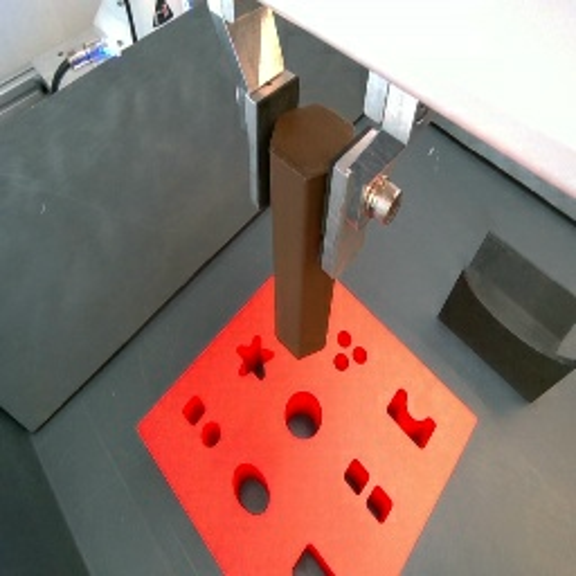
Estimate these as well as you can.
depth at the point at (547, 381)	36 centimetres.
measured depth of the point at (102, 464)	37 centimetres.
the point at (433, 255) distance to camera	47 centimetres.
